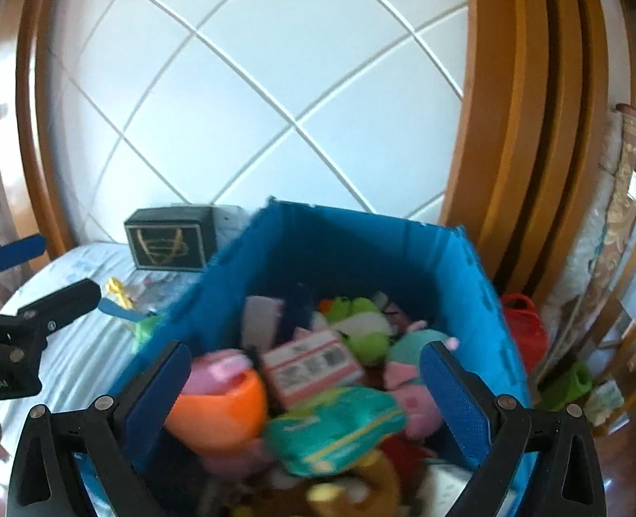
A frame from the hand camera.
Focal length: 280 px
<question>What's the distance from my viewpoint to the spot at 294,397?</question>
<answer>It's 28.8 centimetres away.</answer>
<question>is the spot at 423,425 nearer to camera compared to the spot at 113,69</question>
<answer>Yes</answer>
<question>Distance of the spot at 313,180 from the lens?</question>
<answer>Roughly 74.2 centimetres.</answer>
<question>Which is the more distant of the spot at 376,37 and the spot at 526,289?</question>
<answer>Farther: the spot at 526,289</answer>
